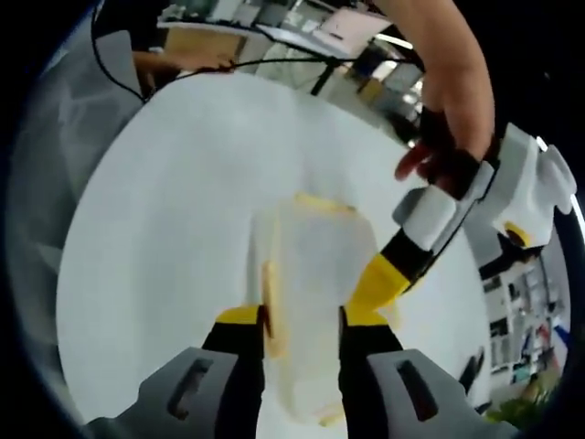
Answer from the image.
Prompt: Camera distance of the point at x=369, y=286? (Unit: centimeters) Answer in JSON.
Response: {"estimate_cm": 10.4}

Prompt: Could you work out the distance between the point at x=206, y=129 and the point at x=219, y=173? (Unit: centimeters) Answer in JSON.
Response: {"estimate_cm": 9.4}

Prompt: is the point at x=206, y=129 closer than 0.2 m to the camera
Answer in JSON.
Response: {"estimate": false}

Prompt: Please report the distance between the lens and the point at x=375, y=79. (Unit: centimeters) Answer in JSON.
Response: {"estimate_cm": 358.6}

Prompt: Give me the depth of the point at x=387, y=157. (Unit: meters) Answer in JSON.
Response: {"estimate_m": 0.509}

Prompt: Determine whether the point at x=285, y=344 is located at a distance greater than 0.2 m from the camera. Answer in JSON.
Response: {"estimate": false}

